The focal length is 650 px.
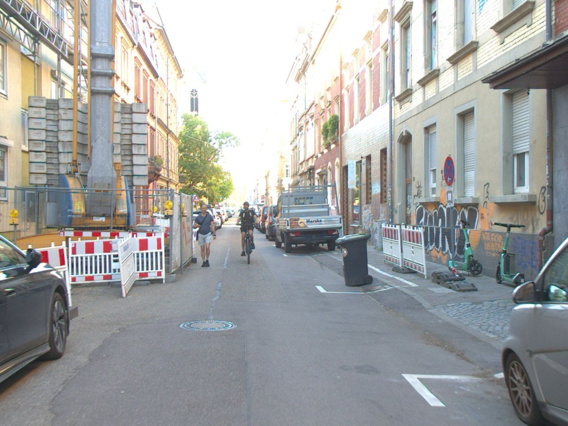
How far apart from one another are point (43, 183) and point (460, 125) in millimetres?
11186

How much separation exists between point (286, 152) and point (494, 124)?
57039mm

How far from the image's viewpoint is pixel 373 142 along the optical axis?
27.0 metres

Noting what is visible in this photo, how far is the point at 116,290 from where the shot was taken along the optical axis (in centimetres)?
1323

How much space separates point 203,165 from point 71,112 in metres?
61.5

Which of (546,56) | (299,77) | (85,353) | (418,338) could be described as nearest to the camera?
(85,353)

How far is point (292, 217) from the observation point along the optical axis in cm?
2404

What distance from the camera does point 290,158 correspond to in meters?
68.9

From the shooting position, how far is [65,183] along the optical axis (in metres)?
16.7

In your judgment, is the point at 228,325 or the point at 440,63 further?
the point at 440,63

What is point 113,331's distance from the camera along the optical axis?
28.5ft

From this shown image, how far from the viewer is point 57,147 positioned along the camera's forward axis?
18.0 meters

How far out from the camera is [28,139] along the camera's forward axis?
66.2 ft

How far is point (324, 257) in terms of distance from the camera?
2176 cm

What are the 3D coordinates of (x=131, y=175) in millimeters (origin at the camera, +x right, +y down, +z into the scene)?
(-4428, -1048, 18879)

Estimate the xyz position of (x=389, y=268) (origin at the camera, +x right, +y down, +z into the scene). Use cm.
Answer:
(275, 138, 1697)

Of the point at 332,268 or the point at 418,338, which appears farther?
the point at 332,268

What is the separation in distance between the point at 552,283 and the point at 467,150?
12.5 metres

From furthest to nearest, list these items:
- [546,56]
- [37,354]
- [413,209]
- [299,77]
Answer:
[299,77] > [413,209] > [546,56] > [37,354]

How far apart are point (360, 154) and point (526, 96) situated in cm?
1688

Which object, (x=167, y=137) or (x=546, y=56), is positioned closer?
(x=546, y=56)

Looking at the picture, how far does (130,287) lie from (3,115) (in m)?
7.40

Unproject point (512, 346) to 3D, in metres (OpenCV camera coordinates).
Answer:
(1.80, 1.00, 5.13)
